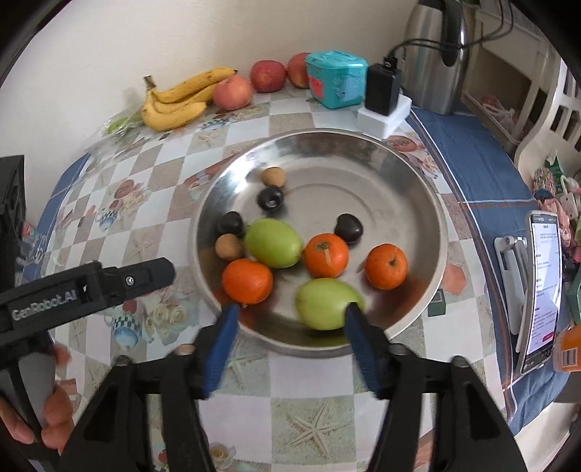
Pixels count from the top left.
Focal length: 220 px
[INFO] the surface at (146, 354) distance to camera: 17.8 cm
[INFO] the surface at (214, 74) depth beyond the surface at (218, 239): 12.2 cm
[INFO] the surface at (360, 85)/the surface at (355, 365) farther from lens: the surface at (360, 85)
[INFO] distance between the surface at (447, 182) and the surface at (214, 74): 44.4 cm
